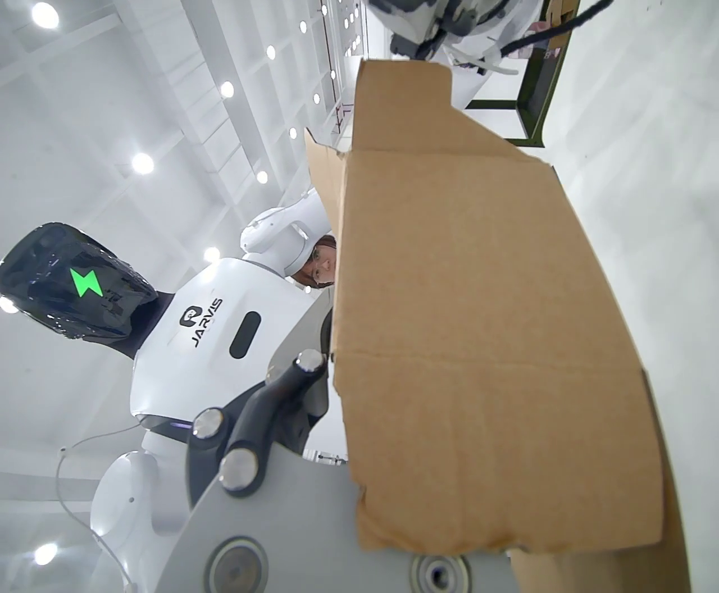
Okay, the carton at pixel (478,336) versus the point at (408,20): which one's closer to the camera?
The carton at pixel (478,336)
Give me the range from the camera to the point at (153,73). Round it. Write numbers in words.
Three hundred fifty-four centimetres
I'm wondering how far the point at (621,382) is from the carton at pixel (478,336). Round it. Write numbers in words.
Three centimetres
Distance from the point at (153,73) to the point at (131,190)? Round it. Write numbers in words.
One hundred sixty-nine centimetres
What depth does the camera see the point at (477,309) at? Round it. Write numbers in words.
Seven centimetres
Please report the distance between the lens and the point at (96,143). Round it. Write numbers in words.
Three hundred twenty-one centimetres
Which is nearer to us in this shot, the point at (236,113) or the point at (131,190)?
The point at (131,190)
